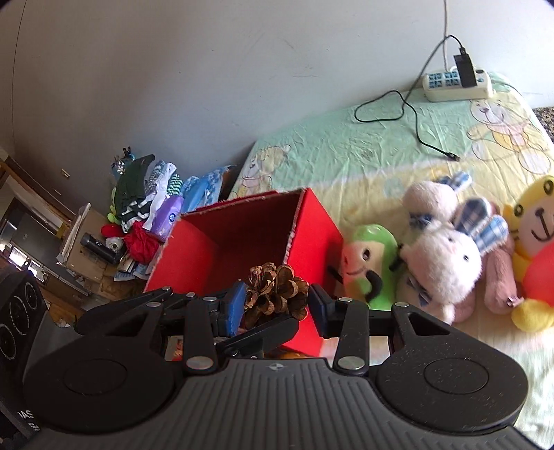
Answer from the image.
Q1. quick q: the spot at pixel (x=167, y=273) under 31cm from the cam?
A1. Nope.

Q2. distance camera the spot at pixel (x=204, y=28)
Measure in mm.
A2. 525mm.

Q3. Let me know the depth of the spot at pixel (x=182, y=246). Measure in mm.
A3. 504mm.

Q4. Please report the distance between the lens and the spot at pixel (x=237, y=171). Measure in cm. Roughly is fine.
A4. 96cm.

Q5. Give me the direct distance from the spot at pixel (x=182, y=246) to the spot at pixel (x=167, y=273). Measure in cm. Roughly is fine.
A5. 7cm.

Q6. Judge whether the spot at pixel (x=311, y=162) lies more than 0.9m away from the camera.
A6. Nope.

